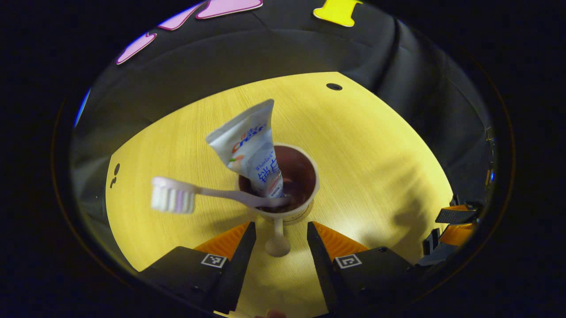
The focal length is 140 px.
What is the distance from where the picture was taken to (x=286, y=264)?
0.535ft

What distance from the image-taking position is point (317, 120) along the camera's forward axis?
294mm

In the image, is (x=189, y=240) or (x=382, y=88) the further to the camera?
(x=382, y=88)

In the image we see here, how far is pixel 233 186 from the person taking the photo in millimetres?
222

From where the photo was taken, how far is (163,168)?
24.3cm

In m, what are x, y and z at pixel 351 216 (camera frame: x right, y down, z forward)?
(0.112, 0.098, 0.193)

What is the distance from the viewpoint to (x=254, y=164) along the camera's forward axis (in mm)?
104

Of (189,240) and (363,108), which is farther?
(363,108)

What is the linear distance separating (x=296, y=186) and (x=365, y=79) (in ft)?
2.16

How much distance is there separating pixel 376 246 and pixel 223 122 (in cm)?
42.4

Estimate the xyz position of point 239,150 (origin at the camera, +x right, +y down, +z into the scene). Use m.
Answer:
(-0.027, -0.009, 0.087)

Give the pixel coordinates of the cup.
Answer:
(283, 181)

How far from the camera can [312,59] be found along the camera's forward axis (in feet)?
1.10

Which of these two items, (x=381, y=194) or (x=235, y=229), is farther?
(x=381, y=194)

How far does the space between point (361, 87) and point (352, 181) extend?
0.42 meters

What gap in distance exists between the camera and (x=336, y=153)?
0.25 m

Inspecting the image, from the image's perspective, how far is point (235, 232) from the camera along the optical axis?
0.11 m

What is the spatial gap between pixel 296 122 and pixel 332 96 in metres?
0.17
